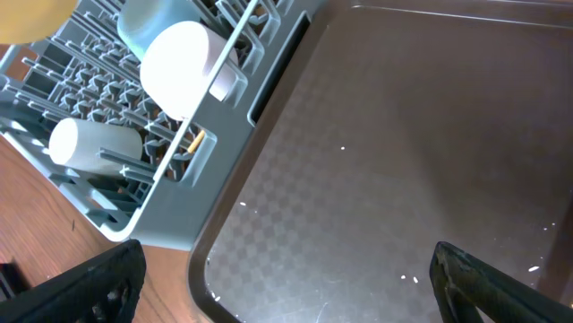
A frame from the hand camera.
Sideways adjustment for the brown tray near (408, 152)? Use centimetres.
right by 11.8
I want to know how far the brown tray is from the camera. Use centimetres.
27.6
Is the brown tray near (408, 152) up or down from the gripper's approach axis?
down
